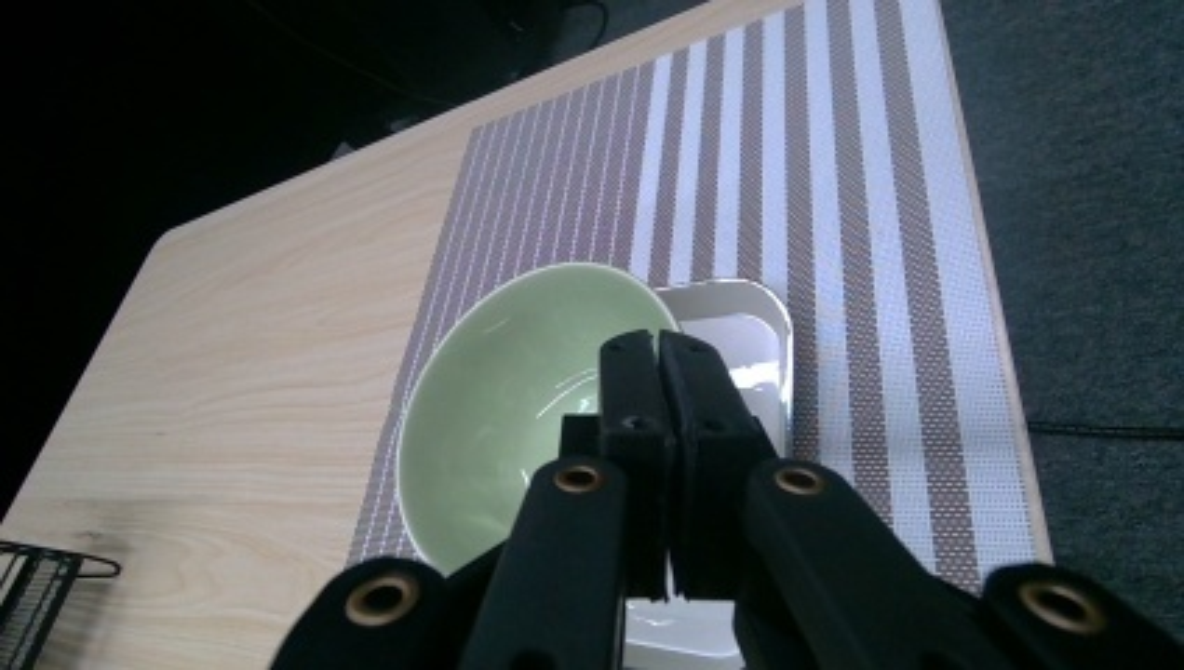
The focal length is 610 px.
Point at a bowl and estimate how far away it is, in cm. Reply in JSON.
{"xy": [506, 378], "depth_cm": 25.8}
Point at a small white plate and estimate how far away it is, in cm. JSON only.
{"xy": [730, 314], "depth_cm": 26.2}
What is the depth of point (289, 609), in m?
0.33
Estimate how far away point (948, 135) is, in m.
0.25
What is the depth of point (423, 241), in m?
0.42
